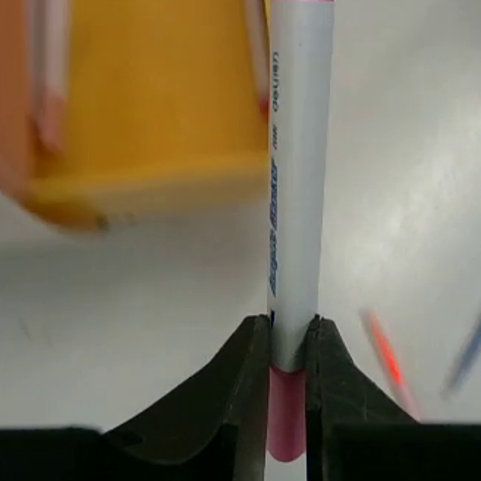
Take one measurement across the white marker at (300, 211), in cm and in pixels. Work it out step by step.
True size ≈ 1.1 cm
Edge pixels: (271, 210), (322, 212)
Size in the image = √((322 − 271)² + (212 − 210)²) = 51 px
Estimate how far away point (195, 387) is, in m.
0.10
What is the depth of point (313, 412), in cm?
8.7
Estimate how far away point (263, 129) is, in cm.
28.2
